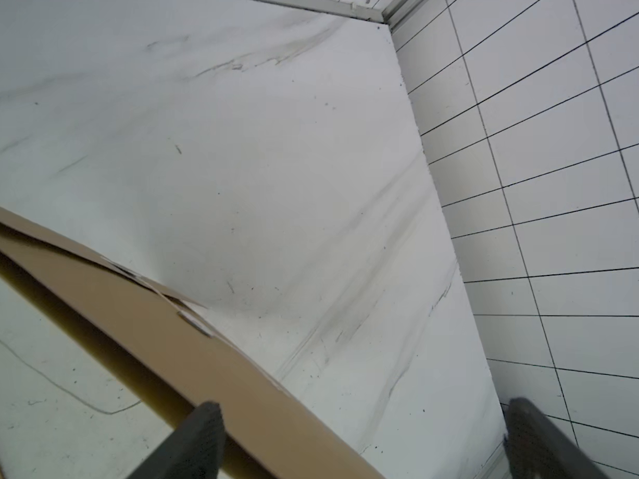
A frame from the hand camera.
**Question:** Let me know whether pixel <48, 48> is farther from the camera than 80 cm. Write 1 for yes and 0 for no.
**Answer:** 0

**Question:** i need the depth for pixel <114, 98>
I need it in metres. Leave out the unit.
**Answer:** 0.351

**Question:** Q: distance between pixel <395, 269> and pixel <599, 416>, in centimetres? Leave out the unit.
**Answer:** 35.9

